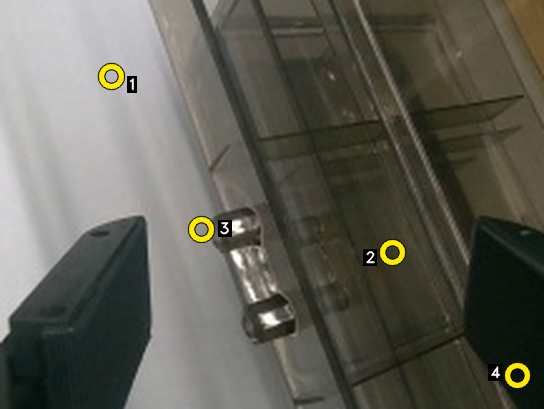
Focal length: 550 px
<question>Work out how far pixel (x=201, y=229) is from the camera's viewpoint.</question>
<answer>Roughly 9.2 inches from the viewpoint.</answer>
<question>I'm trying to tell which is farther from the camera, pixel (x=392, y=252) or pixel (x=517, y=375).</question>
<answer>Probably pixel (x=392, y=252).</answer>
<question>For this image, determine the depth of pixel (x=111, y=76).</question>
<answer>Estimated at 9.6 inches.</answer>
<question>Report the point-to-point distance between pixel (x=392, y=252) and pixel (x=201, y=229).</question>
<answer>~3.8 inches</answer>
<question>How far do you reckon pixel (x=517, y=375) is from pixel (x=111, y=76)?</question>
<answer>Somewhere around 8.3 inches.</answer>
